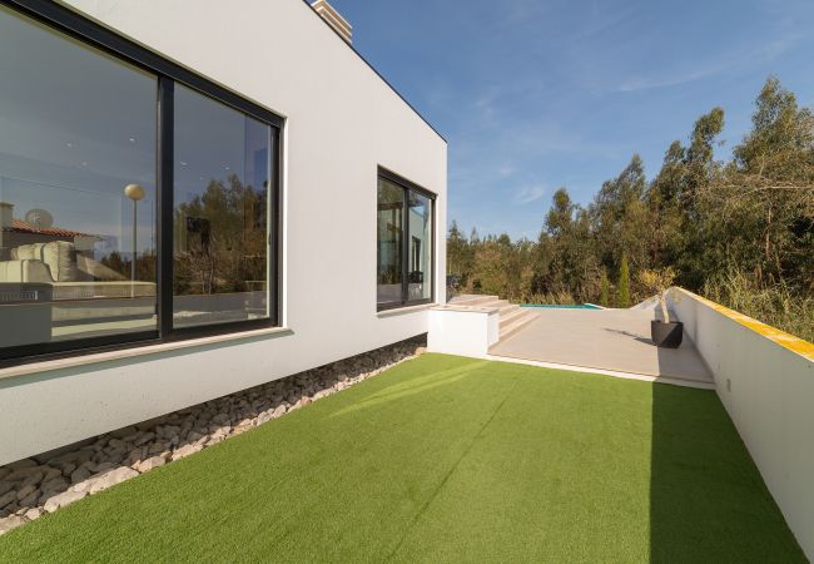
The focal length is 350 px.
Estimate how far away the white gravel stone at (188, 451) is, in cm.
271.5
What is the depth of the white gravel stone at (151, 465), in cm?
250.7
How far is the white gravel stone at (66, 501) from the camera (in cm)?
208.8
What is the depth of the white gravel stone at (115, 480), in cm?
230.5
